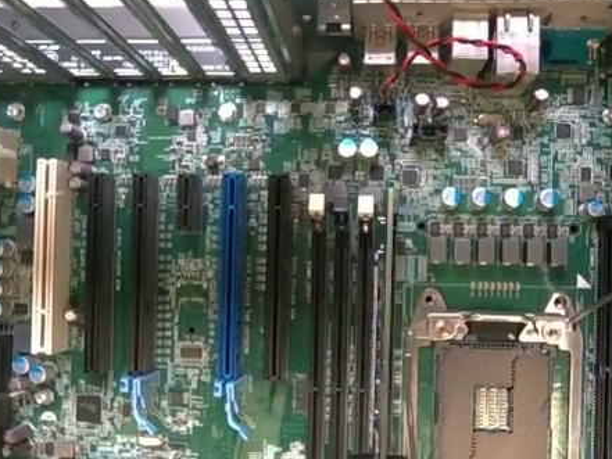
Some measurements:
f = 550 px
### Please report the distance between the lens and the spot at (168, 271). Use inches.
Roughly 10.0 inches.

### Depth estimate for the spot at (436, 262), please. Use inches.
Roughly 9.4 inches.

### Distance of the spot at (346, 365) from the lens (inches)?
Roughly 9.4 inches.

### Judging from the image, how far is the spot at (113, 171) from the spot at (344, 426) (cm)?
Roughly 15.7 centimetres.

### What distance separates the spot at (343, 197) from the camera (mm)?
Roughly 227 millimetres.

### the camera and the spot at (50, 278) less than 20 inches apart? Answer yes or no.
Yes.

